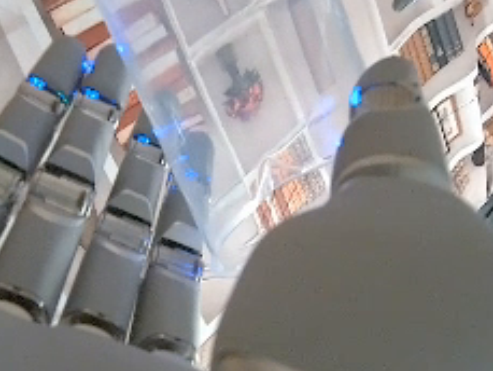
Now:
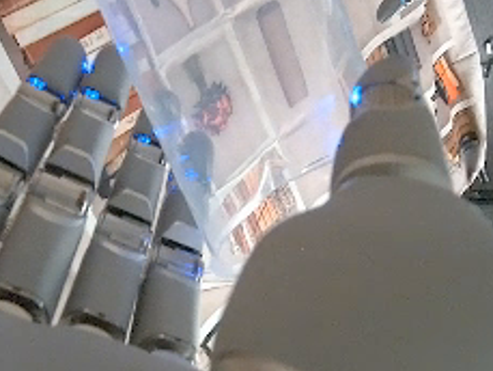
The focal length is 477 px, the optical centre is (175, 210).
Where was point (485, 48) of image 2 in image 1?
out of view
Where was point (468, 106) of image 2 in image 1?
out of view
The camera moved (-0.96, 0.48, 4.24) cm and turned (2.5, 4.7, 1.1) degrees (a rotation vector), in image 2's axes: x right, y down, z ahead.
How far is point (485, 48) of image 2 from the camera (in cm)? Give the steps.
Same point in image 1: out of view, so can't triangulate
Depth by eye ≈ 194.8 cm
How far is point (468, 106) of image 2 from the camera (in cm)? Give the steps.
Same point in image 1: out of view, so can't triangulate
Depth by eye ≈ 115.7 cm
